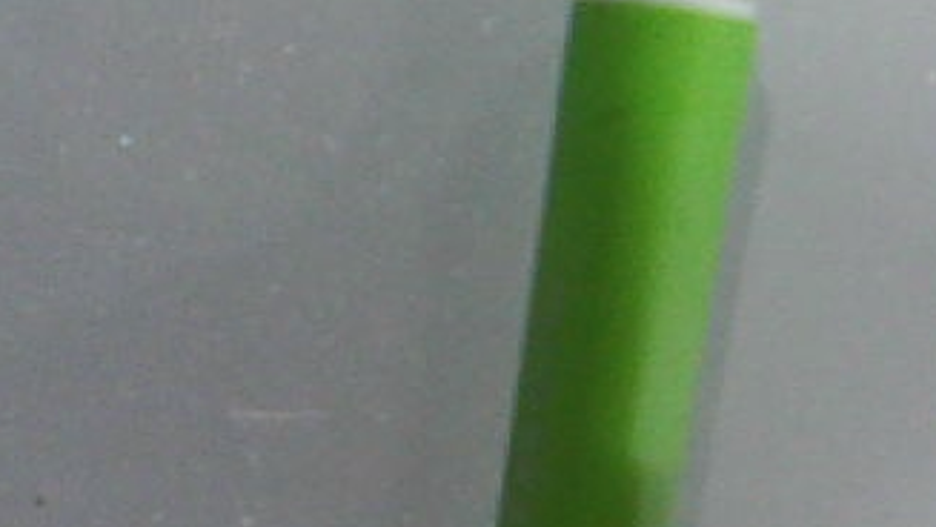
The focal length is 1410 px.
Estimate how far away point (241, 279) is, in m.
0.129
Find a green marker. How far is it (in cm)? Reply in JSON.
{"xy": [659, 32], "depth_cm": 10.7}
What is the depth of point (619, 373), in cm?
11.2
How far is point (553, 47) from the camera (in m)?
0.125
